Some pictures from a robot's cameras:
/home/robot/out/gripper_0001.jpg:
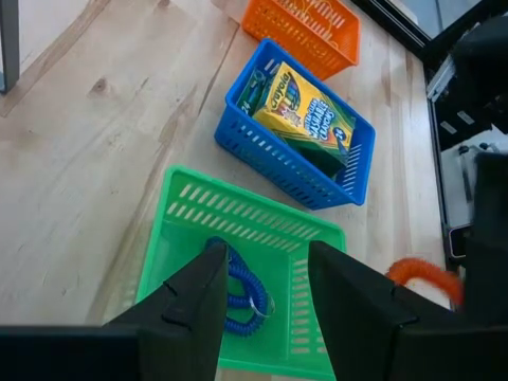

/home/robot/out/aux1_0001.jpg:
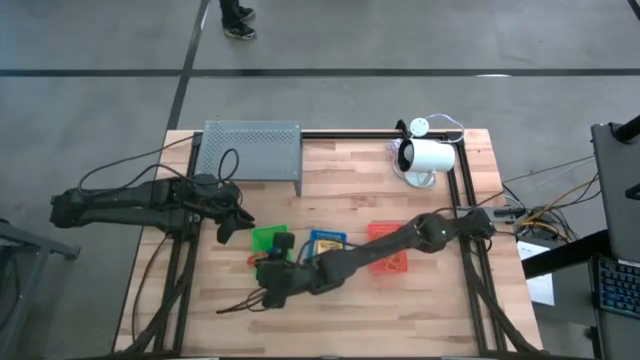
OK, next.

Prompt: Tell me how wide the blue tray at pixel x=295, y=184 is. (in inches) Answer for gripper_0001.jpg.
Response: Around 6 inches.

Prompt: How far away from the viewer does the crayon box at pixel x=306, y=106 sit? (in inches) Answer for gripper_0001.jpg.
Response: Around 12 inches.

